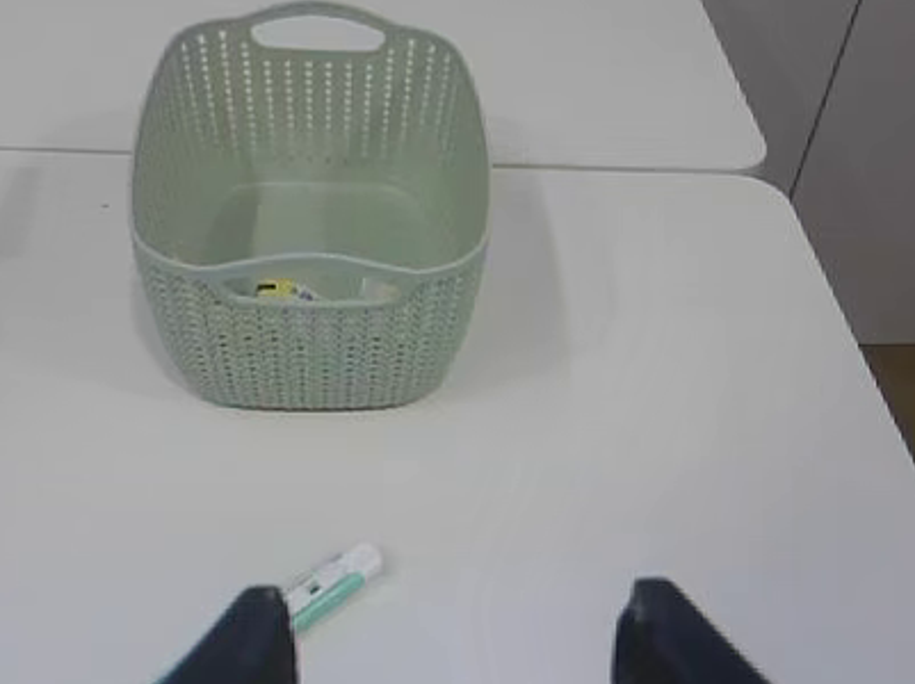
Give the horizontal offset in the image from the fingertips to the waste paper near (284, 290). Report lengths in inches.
With respect to the gripper tips, the lateral displacement of the waste paper near (284, 290) is 2.3 inches left.
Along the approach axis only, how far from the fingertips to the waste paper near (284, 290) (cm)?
Ignoring sideways offset, the waste paper near (284, 290) is ahead of the fingertips along the gripper's pointing direction by 31.4 centimeters.
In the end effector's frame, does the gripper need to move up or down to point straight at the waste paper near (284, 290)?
To aim directly at the waste paper near (284, 290), the end effector must shift, in its own frame, down.
